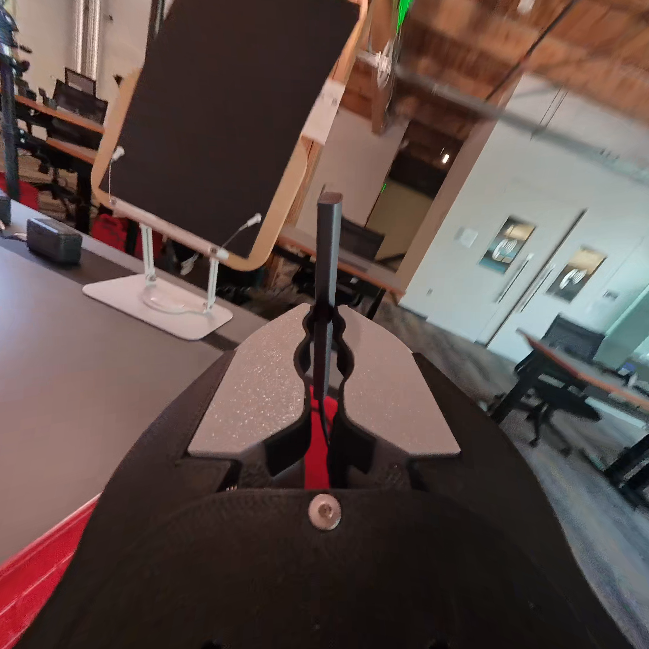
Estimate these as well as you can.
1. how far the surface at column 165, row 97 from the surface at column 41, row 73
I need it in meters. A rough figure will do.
5.40 m
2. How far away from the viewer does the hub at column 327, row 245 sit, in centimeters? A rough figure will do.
12 cm
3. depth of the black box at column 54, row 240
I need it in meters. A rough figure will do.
0.50 m
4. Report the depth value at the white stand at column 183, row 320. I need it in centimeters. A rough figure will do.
51 cm
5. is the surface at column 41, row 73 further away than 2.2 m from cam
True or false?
true
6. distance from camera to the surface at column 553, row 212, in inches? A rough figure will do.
153 in
